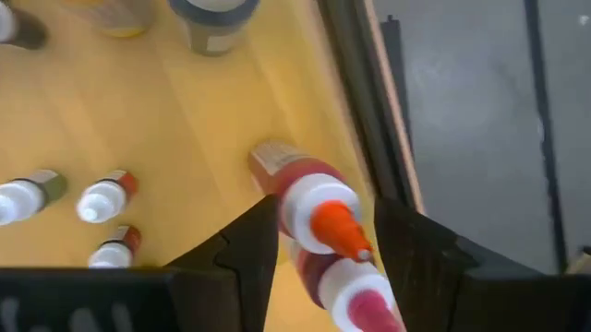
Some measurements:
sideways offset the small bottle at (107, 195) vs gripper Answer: 99 mm to the left, roughly.
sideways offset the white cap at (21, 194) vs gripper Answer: 132 mm to the left, roughly.
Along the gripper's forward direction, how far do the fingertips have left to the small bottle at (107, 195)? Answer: Approx. 30 mm.
